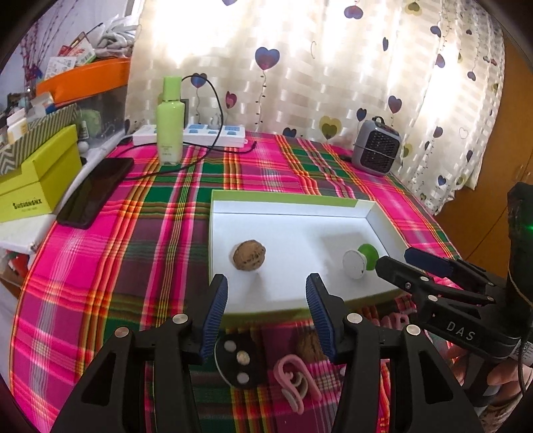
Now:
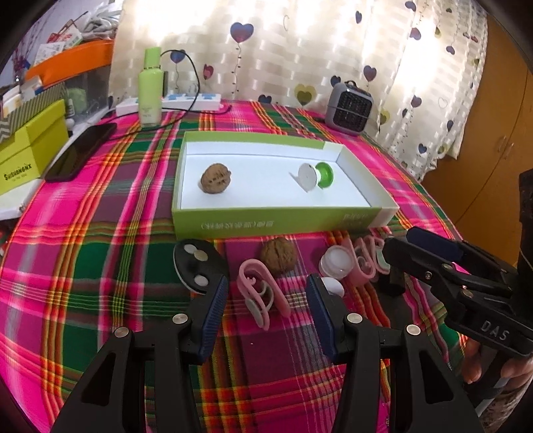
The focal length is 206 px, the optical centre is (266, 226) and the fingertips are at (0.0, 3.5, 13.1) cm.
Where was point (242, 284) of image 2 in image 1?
[280, 378]
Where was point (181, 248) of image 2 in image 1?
[221, 346]
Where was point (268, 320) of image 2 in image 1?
[302, 407]
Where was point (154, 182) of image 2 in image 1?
[180, 250]
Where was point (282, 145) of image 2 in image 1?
[314, 205]
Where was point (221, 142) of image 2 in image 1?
[251, 202]
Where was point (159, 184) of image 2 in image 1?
[186, 252]
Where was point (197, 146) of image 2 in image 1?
[225, 205]
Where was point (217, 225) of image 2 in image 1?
[256, 321]
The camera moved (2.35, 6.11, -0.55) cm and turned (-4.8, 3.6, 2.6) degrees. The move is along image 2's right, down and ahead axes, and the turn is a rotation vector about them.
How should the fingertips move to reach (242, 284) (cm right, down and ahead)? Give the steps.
In image 1: (280, 378)
Lens distortion: too large to triangulate
Depth ≈ 13.5 cm
Right of the camera = (x - centre x) * depth / focal length = (242 - 266) * 13.5 / 206 = -1.6 cm
Down from the camera = (y - centre y) * depth / focal length = (284 - 226) * 13.5 / 206 = 3.8 cm
From the fingertips = (right, down, depth) - fingertips = (-1.6, 3.8, 13.5) - (0.0, 3.5, 13.1) = (-1.6, 0.3, 0.4) cm
Between the fingers? yes
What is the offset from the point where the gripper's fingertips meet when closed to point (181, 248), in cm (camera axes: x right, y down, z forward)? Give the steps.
In image 1: (221, 346)
Lens distortion: too large to triangulate
Depth ≈ 13.4 cm
Right of the camera ≈ -5.9 cm
Down from the camera ≈ 1.5 cm
From the fingertips = (right, down, depth) - fingertips = (-5.9, 1.5, 13.4) - (0.0, 3.5, 13.1) = (-5.9, -2.0, 0.3) cm
Between the fingers? no
